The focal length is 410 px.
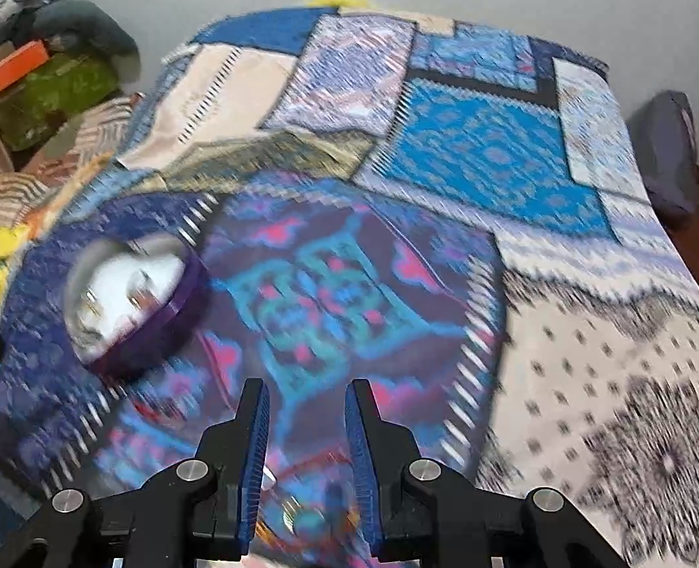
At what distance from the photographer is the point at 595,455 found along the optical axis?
163mm

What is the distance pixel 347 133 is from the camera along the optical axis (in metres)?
0.454

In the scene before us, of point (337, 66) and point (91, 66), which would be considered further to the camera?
point (91, 66)

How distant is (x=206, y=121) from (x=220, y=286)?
1.221 ft

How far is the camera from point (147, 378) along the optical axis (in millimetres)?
224

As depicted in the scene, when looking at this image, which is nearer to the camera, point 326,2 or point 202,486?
point 202,486

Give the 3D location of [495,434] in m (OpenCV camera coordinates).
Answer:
(0.078, 0.077, 0.194)

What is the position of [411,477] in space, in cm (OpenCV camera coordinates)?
(1.4, 3.9, 7.6)

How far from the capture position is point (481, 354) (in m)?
0.211

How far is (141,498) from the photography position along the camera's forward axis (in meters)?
0.063

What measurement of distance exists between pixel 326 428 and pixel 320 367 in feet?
0.106

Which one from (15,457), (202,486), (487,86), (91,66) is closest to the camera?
(202,486)

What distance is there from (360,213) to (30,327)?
26.9cm

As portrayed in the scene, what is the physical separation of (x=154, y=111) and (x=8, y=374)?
432 mm

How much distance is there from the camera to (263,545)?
16.7 cm

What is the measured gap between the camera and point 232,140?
479 mm

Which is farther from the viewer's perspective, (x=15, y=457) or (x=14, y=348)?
(x=14, y=348)

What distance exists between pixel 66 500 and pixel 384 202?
28.4 centimetres

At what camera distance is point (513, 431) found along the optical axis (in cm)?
19.1

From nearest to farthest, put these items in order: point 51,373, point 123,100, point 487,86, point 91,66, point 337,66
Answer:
point 51,373, point 487,86, point 337,66, point 123,100, point 91,66

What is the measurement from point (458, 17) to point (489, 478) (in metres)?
1.354

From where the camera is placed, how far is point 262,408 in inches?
4.12

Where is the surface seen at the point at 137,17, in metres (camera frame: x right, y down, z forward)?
(-0.820, -1.099, 1.232)
